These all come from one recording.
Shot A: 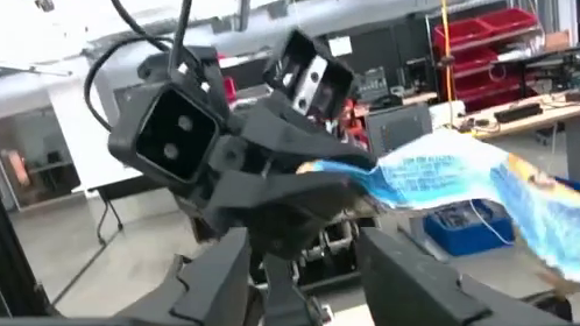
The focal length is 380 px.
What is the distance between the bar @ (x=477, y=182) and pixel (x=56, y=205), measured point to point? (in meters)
In the real scene, the bar @ (x=477, y=182) and pixel (x=56, y=205) are separated by 5.69 m, point to point.

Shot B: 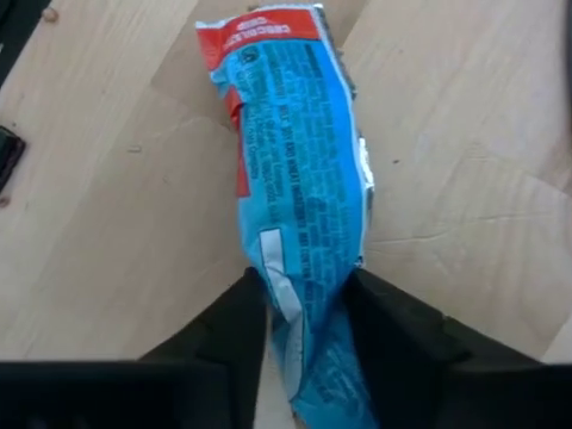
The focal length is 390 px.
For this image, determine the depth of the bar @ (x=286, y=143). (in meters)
The bar @ (x=286, y=143) appears at a camera distance of 0.09 m.

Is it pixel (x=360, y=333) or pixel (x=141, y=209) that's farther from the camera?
Comparing pixel (x=360, y=333) with pixel (x=141, y=209), the object at greater depth is pixel (x=141, y=209).

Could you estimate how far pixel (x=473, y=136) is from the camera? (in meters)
Looking through the camera, pixel (x=473, y=136) is about 0.11 m away.

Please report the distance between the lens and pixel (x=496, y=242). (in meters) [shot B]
The z-distance from the camera to pixel (x=496, y=242) is 0.11 m.

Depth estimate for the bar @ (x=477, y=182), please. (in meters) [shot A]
The depth of the bar @ (x=477, y=182) is 0.14 m.

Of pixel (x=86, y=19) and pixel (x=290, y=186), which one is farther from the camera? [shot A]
For pixel (x=290, y=186) versus pixel (x=86, y=19), the deeper object is pixel (x=86, y=19).

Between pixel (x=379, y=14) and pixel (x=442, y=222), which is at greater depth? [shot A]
Given pixel (x=379, y=14) and pixel (x=442, y=222), the farther one from the lens is pixel (x=379, y=14).

